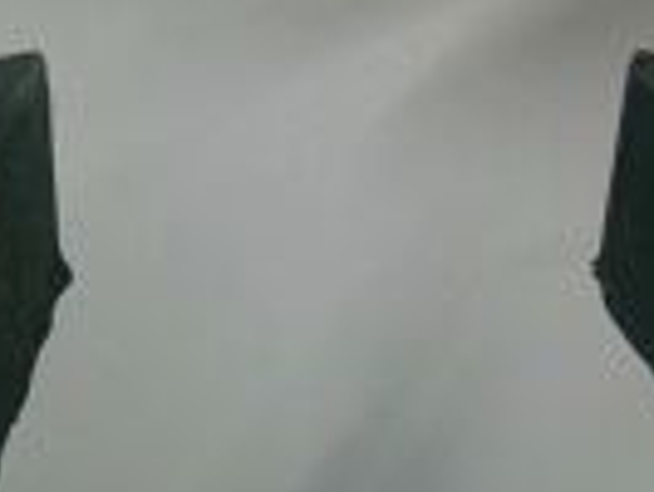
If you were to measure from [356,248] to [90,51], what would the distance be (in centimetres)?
6.5

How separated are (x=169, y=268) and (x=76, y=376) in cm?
2.4

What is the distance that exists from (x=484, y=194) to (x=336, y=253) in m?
0.03

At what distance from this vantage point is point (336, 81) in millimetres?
198

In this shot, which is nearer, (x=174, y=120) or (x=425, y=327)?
(x=425, y=327)

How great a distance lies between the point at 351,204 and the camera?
0.18 m

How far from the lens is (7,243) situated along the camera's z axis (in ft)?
0.30

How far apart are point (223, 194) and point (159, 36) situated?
0.04 meters

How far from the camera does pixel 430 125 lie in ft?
0.64

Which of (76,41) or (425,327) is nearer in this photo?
(425,327)

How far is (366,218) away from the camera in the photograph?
7.07 inches

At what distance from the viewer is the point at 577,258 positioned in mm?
179

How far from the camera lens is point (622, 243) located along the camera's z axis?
109 mm

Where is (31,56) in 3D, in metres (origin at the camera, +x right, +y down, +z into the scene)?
(-0.029, -0.019, 0.104)

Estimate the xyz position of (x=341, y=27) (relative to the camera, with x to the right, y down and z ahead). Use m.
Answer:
(0.003, -0.043, 0.207)

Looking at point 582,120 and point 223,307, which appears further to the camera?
point 582,120

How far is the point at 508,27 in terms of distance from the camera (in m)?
0.21

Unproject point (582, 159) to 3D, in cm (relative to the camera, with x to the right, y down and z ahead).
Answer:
(4.5, -1.6, 19.2)

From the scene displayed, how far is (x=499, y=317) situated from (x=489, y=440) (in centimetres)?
2.2

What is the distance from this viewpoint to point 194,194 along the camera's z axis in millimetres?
179

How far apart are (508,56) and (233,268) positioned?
0.239 feet
